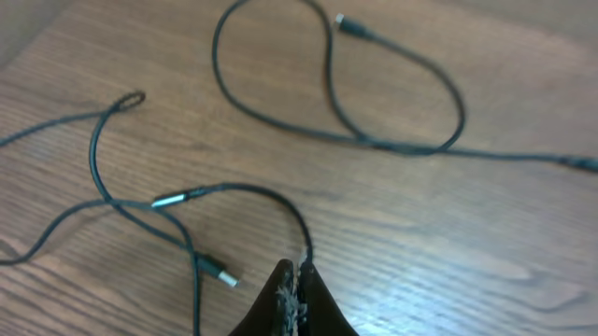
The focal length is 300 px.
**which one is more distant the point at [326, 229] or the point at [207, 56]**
the point at [207, 56]

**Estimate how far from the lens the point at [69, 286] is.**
around 207 millimeters

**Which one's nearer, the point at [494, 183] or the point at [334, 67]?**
the point at [494, 183]

